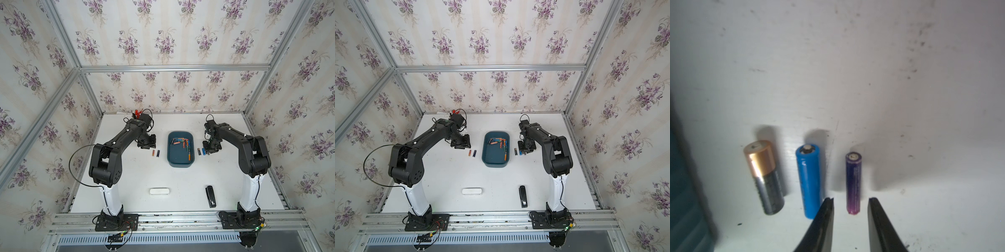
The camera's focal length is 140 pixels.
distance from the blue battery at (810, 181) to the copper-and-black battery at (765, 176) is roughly 0.027 m
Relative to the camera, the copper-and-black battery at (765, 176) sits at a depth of 0.087 m.
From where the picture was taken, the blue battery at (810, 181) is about 0.085 m away.
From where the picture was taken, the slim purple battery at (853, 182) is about 0.089 m away.
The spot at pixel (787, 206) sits 0.113 m from the camera.
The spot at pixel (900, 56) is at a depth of 0.067 m.
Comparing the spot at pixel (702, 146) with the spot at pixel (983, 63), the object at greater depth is the spot at pixel (702, 146).
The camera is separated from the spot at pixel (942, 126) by 0.078 m.
